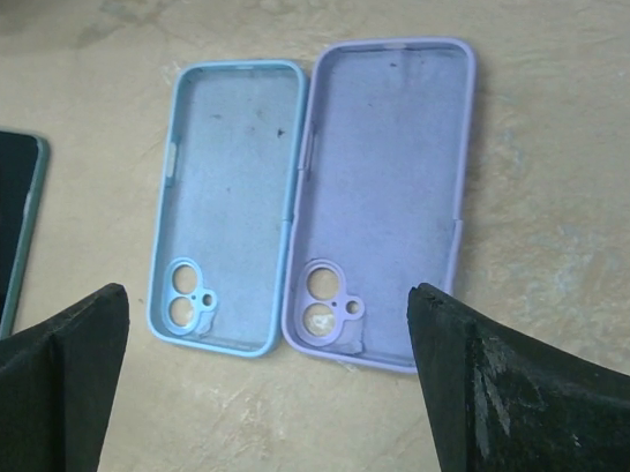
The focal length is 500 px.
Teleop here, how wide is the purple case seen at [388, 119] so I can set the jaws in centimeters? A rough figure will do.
8 centimeters.

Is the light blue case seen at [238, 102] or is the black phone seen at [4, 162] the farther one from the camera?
The black phone.

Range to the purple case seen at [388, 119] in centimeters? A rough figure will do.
24 centimeters.

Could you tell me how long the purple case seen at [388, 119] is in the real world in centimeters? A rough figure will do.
15 centimeters.

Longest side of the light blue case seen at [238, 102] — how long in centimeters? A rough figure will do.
15 centimeters.

